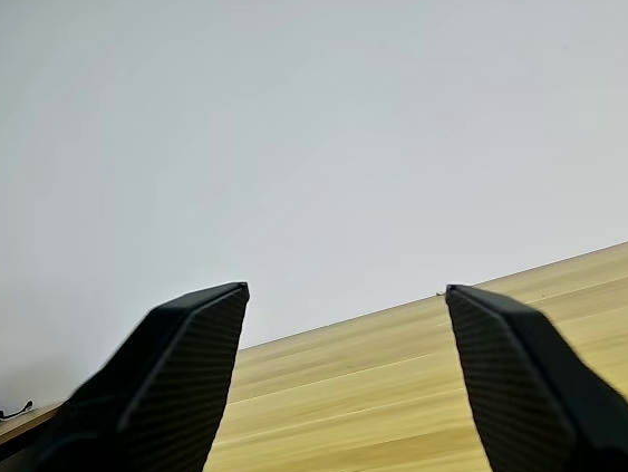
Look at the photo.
deeper of point x=376, y=106 and point x=163, y=343	Point x=376, y=106
camera range to point x=231, y=202	824 mm
point x=499, y=152 depth from viewpoint	691 mm
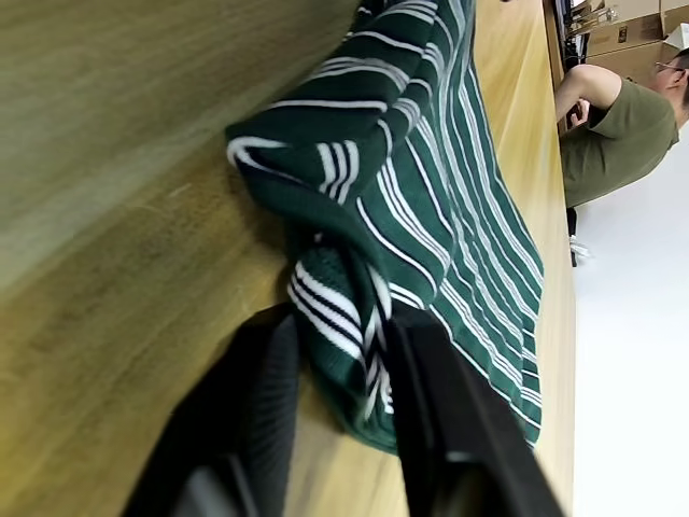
camera range to point x=89, y=122	64 mm
point x=130, y=451 depth from viewpoint	66 mm
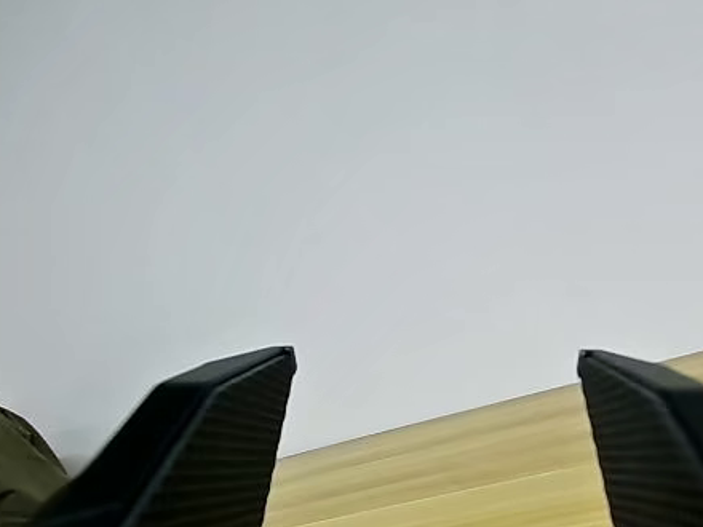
camera range to point x=515, y=64	718 mm
point x=625, y=420 depth from viewpoint	71 mm
